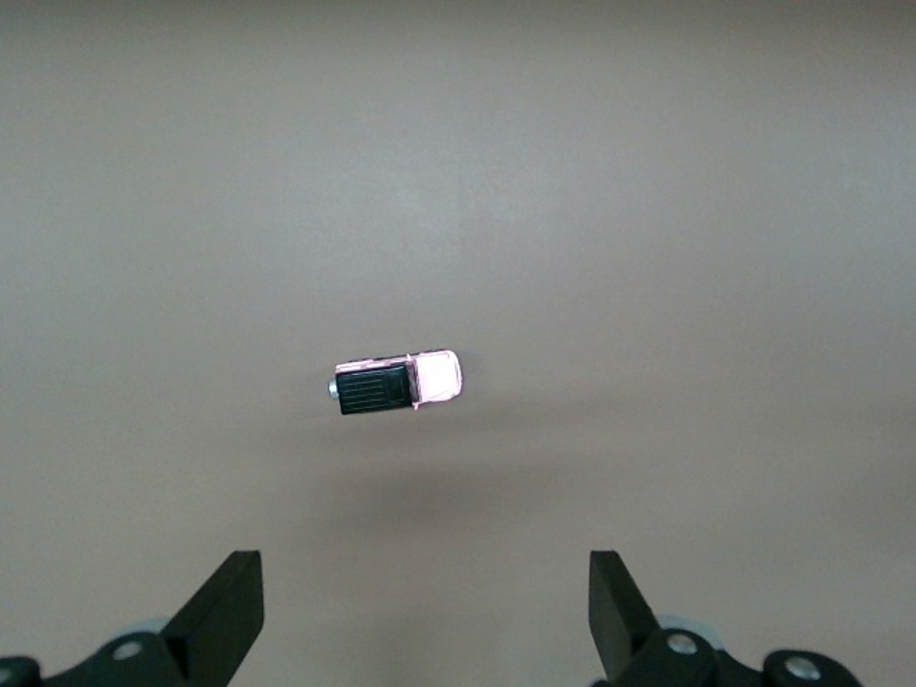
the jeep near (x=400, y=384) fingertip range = 15.1 in
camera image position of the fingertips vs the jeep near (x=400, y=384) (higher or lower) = lower
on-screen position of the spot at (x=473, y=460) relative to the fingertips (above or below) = above
